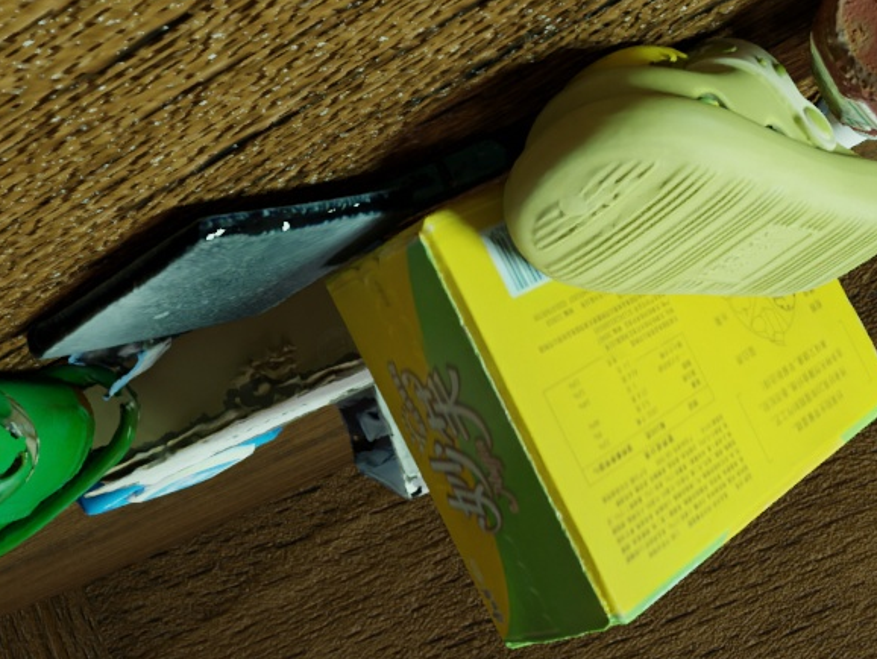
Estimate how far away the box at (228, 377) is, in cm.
62.7
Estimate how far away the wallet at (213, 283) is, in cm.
49.6
